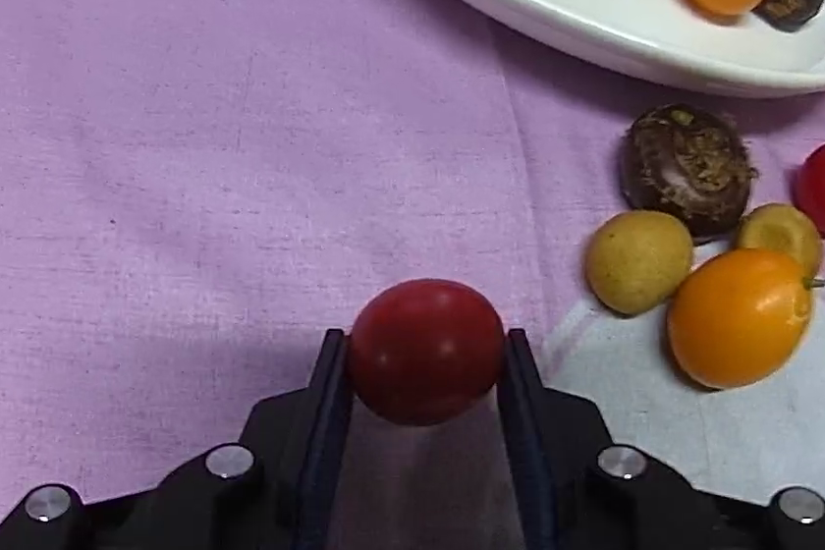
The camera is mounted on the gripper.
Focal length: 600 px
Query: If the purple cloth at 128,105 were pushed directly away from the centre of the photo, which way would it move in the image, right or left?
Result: Left
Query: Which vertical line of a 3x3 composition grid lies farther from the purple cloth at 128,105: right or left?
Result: Right
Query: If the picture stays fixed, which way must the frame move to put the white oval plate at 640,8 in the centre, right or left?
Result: Right
